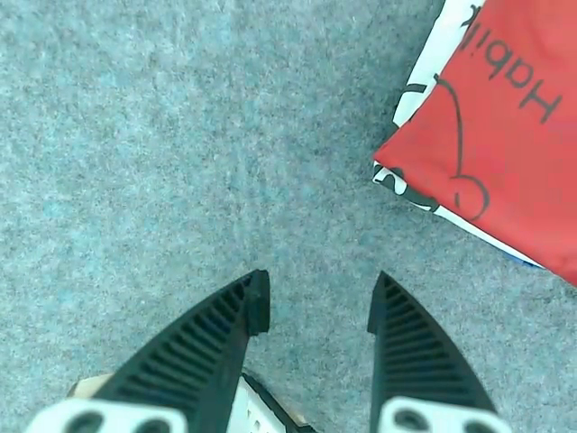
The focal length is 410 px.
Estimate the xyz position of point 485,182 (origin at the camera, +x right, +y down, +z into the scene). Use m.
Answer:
(0.099, -0.015, 0.203)

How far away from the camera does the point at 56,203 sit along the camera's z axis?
0.776ft

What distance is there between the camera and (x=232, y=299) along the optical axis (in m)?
0.121

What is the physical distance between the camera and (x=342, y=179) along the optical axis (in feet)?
0.794

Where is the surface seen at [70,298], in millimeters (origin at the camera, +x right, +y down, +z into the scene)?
(-128, 51, 247)

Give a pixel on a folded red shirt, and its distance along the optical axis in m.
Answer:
(505, 136), 0.200 m

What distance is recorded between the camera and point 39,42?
0.220m

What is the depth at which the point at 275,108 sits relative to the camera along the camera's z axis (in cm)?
23.4

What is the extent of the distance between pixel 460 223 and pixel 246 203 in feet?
0.397

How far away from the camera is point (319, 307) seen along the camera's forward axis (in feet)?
0.834

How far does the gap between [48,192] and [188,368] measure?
0.623 feet

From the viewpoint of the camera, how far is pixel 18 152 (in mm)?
231

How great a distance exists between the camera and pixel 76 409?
7.2 centimetres

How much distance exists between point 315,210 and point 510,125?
0.110m

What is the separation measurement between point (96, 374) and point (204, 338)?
199mm

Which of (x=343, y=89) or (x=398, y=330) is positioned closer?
(x=398, y=330)

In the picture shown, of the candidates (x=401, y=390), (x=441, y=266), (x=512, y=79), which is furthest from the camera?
(x=441, y=266)
